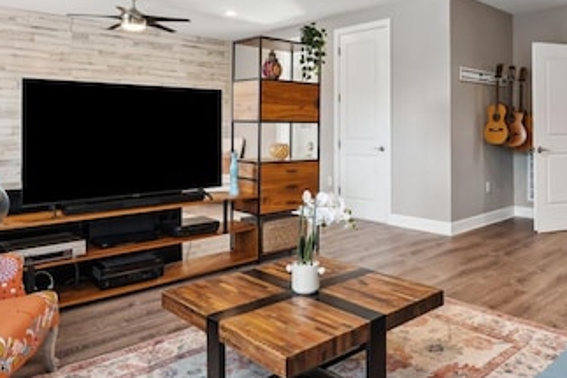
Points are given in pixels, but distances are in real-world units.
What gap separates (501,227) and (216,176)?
317cm

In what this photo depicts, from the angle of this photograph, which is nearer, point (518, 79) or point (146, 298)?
point (146, 298)

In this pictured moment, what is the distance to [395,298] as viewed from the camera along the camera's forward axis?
7.14 ft

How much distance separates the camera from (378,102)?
18.6 feet

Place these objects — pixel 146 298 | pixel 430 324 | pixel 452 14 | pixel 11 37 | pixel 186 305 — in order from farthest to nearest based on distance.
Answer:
pixel 11 37
pixel 452 14
pixel 146 298
pixel 430 324
pixel 186 305

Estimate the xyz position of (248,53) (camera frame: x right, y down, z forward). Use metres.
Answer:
(-0.45, -1.86, 6.80)

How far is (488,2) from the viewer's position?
514 centimetres

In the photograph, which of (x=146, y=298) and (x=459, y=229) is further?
(x=459, y=229)

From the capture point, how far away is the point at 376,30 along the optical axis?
5.58 meters

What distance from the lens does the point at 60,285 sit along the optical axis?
365 centimetres

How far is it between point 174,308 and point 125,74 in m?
5.44

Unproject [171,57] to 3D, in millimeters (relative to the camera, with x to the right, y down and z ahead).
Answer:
(-1570, -1916, 7316)

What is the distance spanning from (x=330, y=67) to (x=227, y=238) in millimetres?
2523

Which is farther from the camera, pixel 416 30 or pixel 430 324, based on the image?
pixel 416 30

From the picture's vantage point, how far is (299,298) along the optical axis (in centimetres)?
223

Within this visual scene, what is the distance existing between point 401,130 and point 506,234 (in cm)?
154

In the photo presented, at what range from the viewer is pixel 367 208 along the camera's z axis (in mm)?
5906

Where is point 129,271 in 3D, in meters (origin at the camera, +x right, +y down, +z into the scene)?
(-0.99, 0.52, 3.59)

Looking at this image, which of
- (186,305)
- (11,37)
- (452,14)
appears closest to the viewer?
(186,305)

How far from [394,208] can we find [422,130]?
942mm

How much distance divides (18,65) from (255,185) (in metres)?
3.77

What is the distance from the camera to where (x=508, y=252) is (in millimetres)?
4300

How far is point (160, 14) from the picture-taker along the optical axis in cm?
618
